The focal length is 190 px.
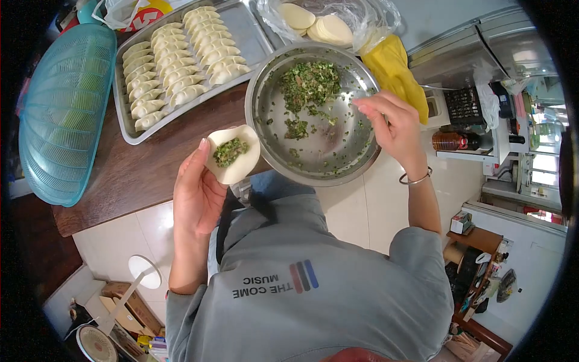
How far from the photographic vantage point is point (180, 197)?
179mm

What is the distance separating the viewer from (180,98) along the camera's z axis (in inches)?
10.13

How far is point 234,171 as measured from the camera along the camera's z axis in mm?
210

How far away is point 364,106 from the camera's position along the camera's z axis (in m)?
0.222

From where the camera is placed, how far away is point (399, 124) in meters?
0.196

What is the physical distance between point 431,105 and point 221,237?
1726mm

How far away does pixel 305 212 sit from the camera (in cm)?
48.9

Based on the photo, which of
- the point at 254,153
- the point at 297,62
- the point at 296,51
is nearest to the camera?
the point at 254,153

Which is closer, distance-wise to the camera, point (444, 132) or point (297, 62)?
point (297, 62)

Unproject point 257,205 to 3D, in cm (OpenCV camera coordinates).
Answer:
(-9.1, 8.3, 47.6)

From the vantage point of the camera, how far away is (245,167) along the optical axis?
213mm

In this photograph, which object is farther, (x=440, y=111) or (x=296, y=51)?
(x=440, y=111)

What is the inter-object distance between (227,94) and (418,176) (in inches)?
13.76

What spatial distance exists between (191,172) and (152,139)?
19.5cm

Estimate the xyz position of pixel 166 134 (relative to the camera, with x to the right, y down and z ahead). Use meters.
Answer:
(-0.233, -0.073, 0.280)

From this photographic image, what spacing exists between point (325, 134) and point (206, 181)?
0.224 m

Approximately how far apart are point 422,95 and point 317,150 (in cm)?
29.7

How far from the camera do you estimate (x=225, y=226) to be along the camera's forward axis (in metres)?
0.443

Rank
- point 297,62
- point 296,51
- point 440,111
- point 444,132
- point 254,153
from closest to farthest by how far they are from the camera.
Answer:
point 254,153 → point 296,51 → point 297,62 → point 440,111 → point 444,132

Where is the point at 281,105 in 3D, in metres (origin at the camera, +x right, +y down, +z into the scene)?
(-0.019, -0.122, 0.317)

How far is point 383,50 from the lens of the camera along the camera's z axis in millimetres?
323

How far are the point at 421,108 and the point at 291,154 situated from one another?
32.6 centimetres
